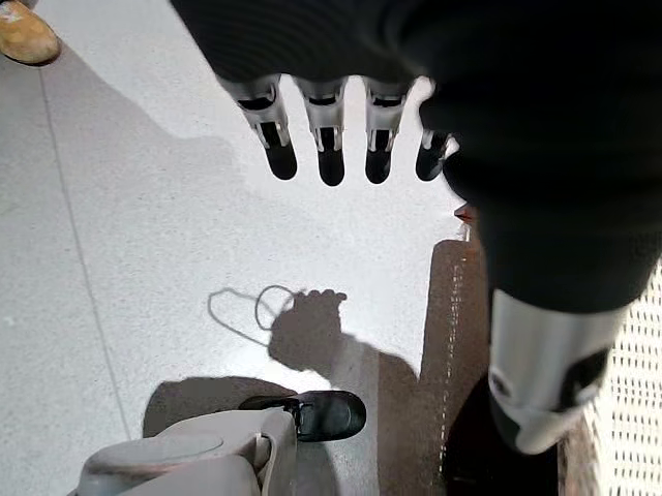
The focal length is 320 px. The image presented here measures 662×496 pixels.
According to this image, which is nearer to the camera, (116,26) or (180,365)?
(180,365)

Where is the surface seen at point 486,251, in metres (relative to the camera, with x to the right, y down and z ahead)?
(0.035, -0.004, 0.077)

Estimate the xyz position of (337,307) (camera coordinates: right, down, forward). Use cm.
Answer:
(-0.1, 7.0, 55.2)

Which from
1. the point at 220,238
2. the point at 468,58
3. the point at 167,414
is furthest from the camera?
the point at 220,238

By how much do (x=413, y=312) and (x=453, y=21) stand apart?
1.787 feet

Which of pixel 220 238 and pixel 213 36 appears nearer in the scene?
pixel 213 36

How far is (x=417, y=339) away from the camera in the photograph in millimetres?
559

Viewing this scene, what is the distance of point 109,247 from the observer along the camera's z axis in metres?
0.515

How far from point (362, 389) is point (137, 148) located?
0.570 m

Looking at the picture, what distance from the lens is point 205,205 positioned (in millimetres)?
563

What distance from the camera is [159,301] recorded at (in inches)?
19.89

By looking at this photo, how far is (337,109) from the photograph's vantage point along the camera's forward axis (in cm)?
15.8

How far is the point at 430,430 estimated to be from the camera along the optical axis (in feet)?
1.716

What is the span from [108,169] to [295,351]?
1.455 feet

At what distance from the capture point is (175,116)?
0.606 meters

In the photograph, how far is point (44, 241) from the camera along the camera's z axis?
0.501m

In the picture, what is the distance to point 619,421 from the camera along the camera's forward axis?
0.920 ft

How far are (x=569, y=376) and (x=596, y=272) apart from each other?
0.032 metres

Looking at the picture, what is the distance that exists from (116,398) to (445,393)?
49.8 cm

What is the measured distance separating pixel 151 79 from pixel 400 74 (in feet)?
2.360

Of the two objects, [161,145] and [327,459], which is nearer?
[327,459]

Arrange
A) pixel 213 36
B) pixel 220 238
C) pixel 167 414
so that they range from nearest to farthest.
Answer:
pixel 213 36 → pixel 167 414 → pixel 220 238

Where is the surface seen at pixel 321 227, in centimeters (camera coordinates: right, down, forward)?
(-3.1, -7.1, 58.9)
